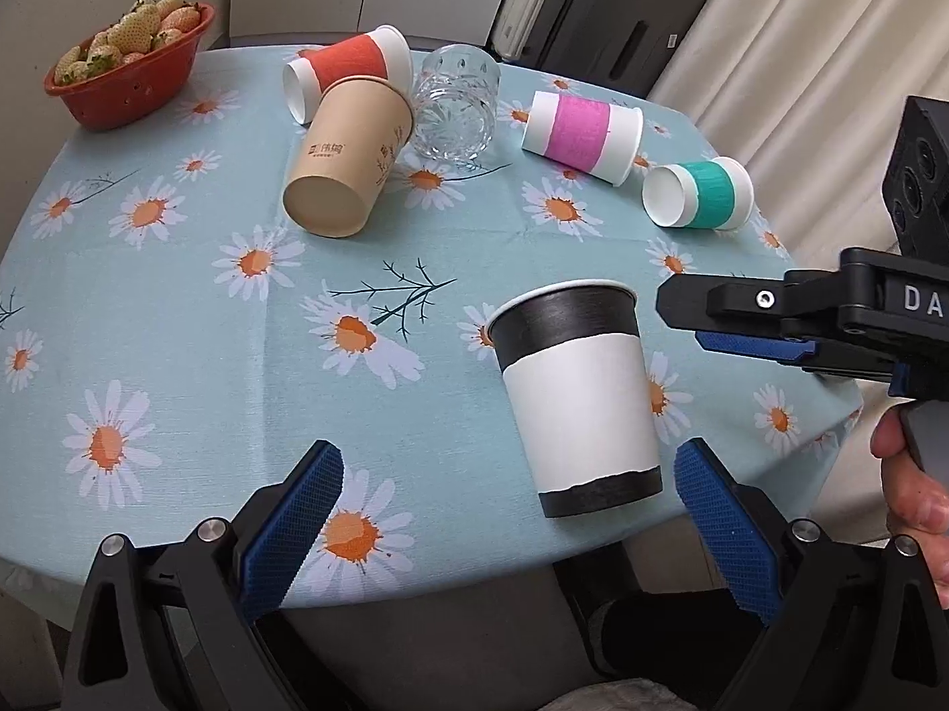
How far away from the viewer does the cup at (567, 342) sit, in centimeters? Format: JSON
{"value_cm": 16.3}
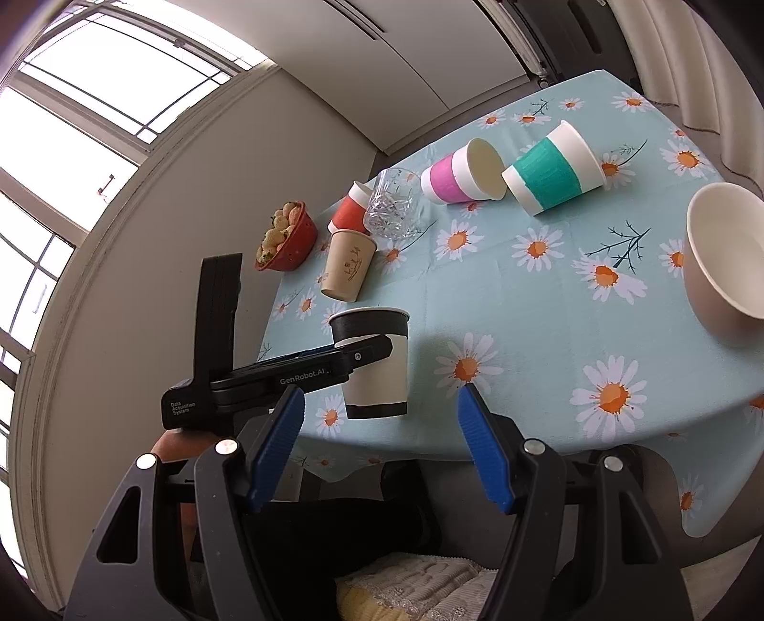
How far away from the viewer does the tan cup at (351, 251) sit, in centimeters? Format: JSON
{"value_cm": 39.2}
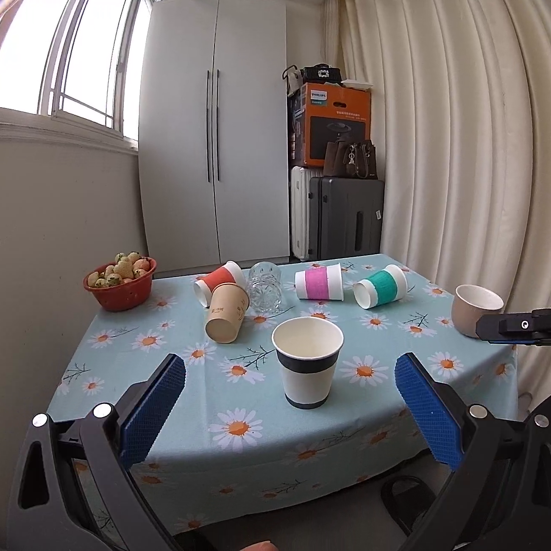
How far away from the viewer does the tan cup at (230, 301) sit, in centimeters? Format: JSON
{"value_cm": 41.4}
